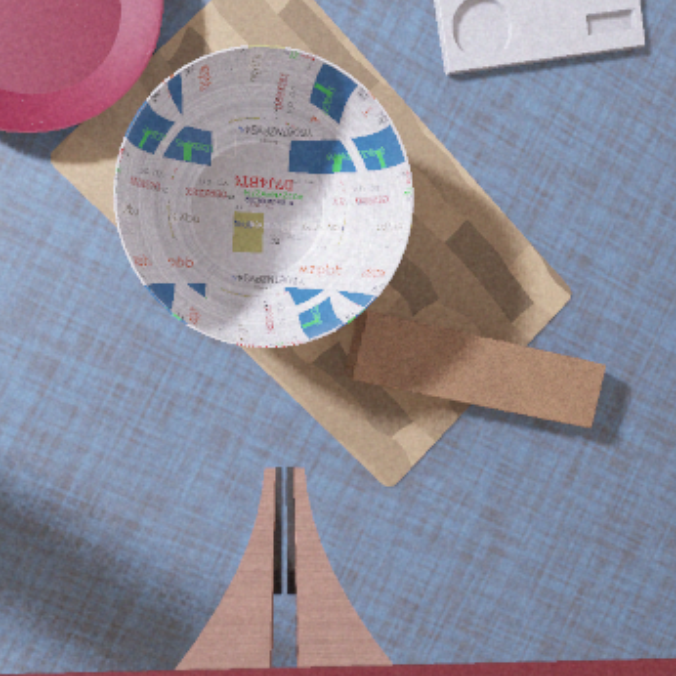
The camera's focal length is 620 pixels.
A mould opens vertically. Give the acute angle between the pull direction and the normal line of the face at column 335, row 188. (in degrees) Approximately 40°.
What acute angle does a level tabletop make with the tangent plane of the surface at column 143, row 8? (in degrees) Approximately 33°.
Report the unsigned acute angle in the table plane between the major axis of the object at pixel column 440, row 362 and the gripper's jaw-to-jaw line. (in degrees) Approximately 13°.
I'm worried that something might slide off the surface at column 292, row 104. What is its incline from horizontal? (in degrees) Approximately 54°.
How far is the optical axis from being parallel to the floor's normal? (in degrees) Approximately 14°.
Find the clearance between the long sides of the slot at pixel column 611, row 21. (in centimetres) Approximately 1.7 centimeters.
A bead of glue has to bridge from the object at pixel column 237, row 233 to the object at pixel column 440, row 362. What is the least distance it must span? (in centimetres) Approximately 3.0 centimeters.
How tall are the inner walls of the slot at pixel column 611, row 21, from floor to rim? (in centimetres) Approximately 0.6 centimeters.
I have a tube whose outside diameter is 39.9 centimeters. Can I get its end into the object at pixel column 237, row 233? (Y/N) N.
